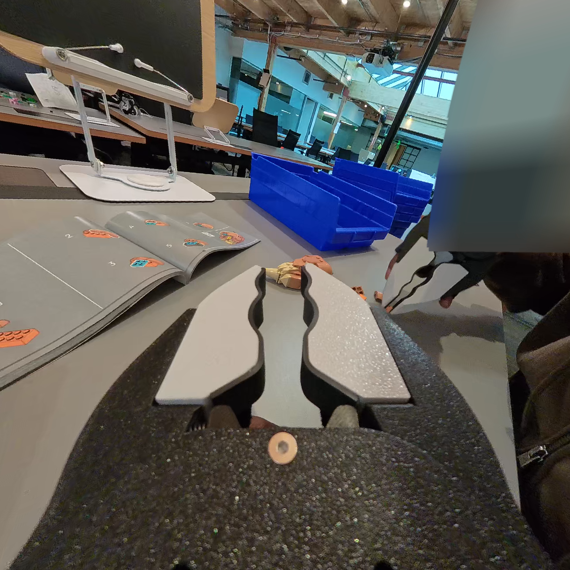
**camera distance: pixel (177, 65) less than pixel (235, 421)?**
no

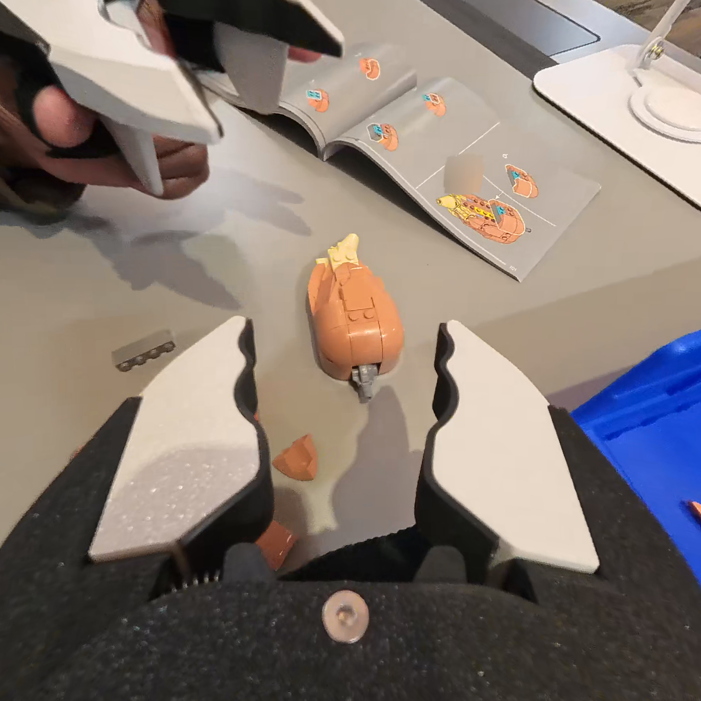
**camera distance: pixel (548, 77) less than pixel (472, 241)?**
no

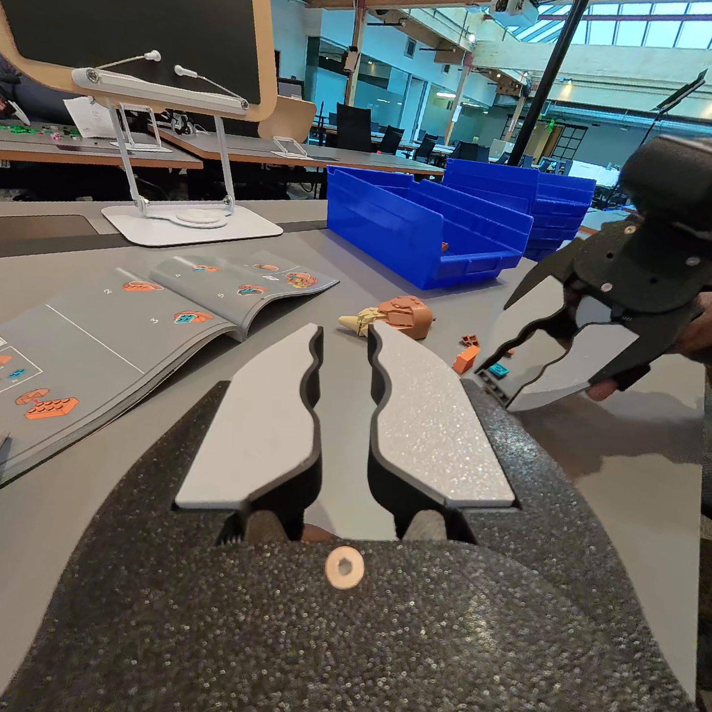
**camera distance: pixel (332, 128) less than pixel (692, 500)?**
no

